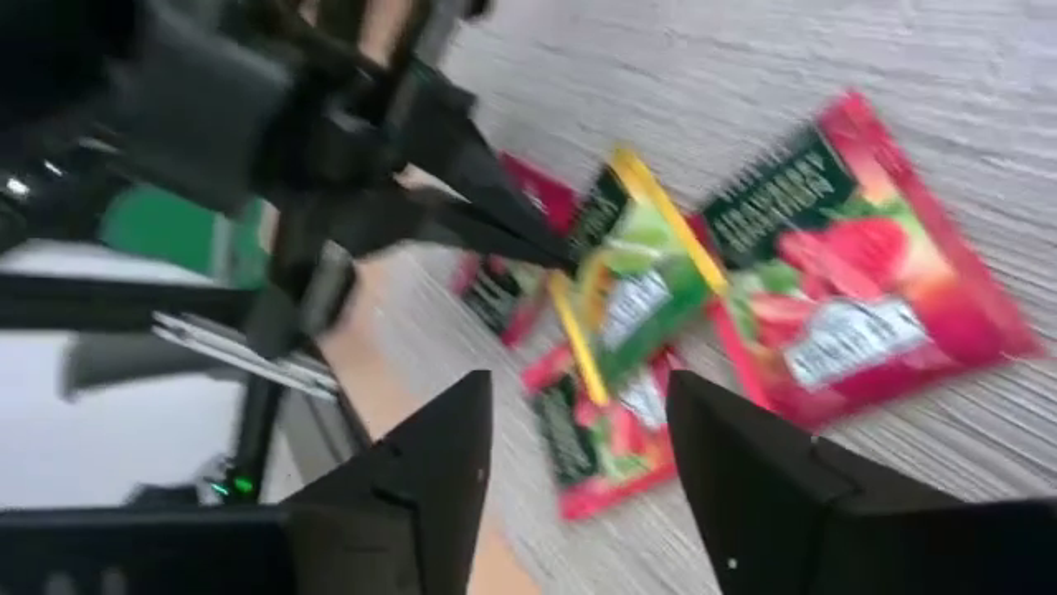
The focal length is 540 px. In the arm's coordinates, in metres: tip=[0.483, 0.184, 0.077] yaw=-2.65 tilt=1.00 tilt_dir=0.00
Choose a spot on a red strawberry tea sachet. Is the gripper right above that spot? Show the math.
Red strawberry tea sachet: pixel (867, 311)
Where the gripper would land: (779, 371)
Error right in the picture ≈ 0.023 m
Error up in the picture ≈ 0.017 m
Picture right, in the arm's axes = (cos(yaw), sin(yaw)) = (cos(-2.65), sin(-2.65)) = (-0.882, -0.472)
Picture up, in the arm's axes = (-sin(yaw), cos(yaw)) = (0.472, -0.882)
Move = error right × picture right + error up × picture up = 0.023 × (-0.882, -0.472) + 0.017 × (0.472, -0.882) = (-0.012, -0.026) m
Goal = tip + move = (0.483, 0.184) + (-0.012, -0.026) = (0.471, 0.158) m
Length of the move = √((-0.012)² + (-0.026)²) = 0.029 m
Lined up (within 0.02 m)? 0.029 ≥ 0.02, so no
